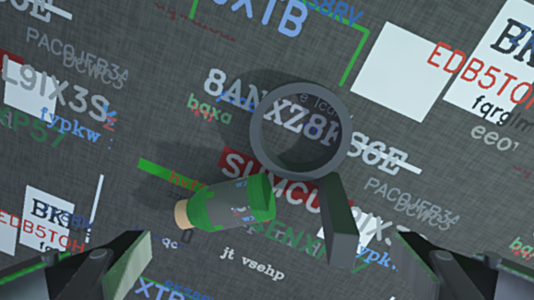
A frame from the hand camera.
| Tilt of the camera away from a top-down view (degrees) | 21 |
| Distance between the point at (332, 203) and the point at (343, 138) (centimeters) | 6 |
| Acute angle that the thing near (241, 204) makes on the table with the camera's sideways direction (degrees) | 17 |
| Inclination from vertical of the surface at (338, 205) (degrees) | 0 |
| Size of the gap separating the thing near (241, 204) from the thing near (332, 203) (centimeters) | 5 |
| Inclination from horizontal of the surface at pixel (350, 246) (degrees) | 0 |
